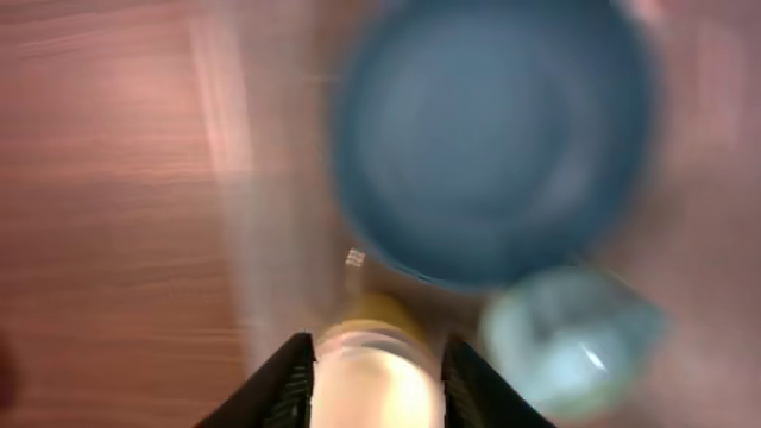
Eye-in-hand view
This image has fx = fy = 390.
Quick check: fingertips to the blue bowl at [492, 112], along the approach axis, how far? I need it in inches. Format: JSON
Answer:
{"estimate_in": 9.4}
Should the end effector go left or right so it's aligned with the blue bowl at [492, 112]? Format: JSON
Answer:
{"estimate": "right"}
